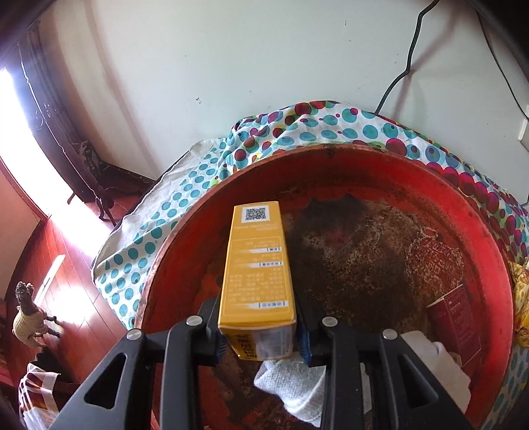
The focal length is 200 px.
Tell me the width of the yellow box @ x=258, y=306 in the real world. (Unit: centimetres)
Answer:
Close to 2.9 cm.
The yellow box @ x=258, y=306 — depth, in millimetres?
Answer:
75 mm, roughly.
